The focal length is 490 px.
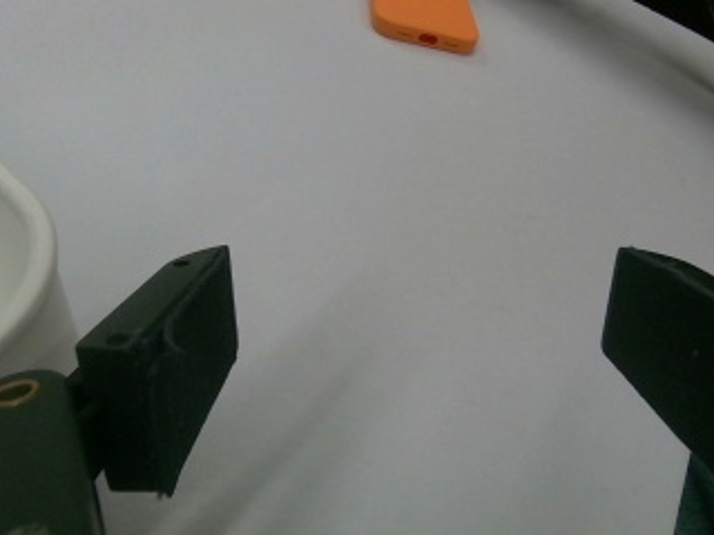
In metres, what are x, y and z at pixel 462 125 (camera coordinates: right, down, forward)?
(0.062, -0.083, 0.283)

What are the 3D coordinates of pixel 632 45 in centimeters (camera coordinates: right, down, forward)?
(23.5, -18.9, 40.3)

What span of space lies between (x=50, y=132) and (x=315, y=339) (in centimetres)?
14.6

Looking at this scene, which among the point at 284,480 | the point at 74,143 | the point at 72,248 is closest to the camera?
the point at 284,480

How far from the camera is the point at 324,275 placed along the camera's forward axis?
0.200 meters

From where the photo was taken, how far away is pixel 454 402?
18.0cm

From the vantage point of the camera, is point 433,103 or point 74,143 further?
point 433,103

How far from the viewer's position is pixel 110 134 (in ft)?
0.711

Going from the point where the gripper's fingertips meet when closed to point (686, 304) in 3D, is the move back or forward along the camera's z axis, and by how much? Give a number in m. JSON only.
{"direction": "back", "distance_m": 0.033}

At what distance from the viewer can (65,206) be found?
19.0cm

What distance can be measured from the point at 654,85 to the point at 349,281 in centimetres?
32.6

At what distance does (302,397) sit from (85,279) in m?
0.088

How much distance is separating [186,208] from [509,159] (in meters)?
0.178

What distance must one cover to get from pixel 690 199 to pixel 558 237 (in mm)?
117

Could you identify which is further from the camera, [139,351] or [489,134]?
[489,134]

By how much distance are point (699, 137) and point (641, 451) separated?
264mm

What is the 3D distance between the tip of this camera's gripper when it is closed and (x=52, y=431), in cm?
7.5

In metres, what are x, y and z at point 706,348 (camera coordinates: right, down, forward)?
(0.056, 0.013, 0.075)

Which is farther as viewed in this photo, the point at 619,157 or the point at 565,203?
the point at 619,157

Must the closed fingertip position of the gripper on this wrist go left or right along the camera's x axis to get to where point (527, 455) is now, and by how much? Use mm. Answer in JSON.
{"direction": "right", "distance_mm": 49}

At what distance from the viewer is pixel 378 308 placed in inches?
7.71

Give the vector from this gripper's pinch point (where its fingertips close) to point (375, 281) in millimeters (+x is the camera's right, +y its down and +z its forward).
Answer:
(-5, 4, 92)

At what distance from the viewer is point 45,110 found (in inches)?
8.52

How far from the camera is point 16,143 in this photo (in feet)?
0.662

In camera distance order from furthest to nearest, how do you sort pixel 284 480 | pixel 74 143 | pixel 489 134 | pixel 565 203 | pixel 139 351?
pixel 489 134
pixel 565 203
pixel 74 143
pixel 284 480
pixel 139 351

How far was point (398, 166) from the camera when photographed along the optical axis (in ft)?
0.817

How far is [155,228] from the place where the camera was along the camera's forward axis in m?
0.194
